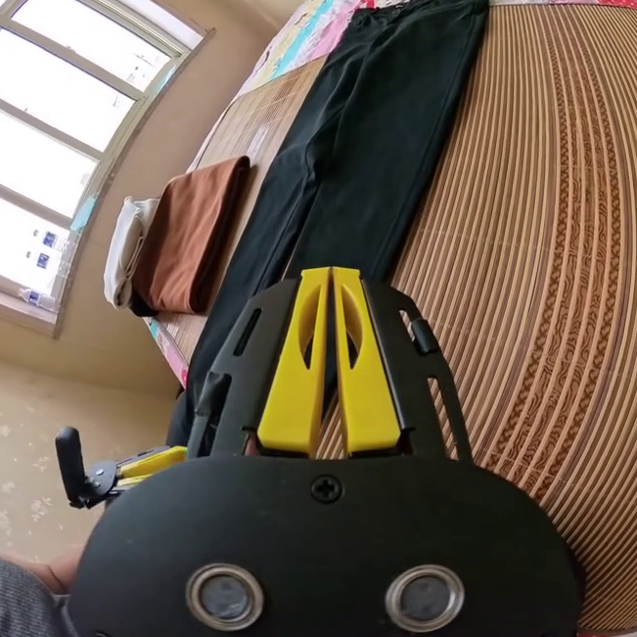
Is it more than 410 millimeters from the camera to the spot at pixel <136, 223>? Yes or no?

Yes

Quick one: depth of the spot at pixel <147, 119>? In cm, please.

124.9 centimeters

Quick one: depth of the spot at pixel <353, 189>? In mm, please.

391 millimeters

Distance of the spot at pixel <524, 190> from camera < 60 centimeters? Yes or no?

Yes

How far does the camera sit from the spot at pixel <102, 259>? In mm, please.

1409 millimeters

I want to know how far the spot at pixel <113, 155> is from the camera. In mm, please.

1285 millimeters

